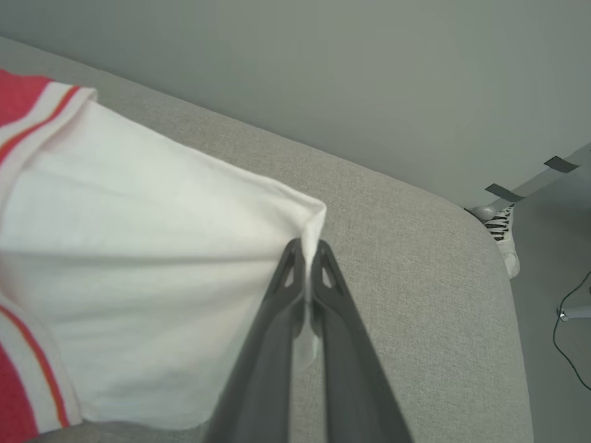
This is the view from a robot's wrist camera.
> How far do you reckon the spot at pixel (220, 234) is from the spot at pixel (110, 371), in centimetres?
~9.6 centimetres
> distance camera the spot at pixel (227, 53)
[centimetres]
Estimated at 38.9 centimetres.
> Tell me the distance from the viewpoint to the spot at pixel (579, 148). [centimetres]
Depth: 39.5 centimetres.
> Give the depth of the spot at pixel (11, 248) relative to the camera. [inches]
Depth: 5.8 inches.
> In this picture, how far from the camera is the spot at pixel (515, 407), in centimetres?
It's roughly 26.3 centimetres from the lens.
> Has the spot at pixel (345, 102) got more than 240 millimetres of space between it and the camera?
yep
